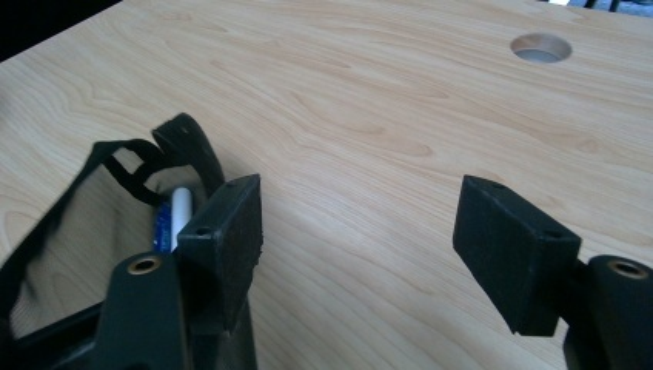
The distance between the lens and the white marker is nine inches.
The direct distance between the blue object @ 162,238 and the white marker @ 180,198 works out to one inch.
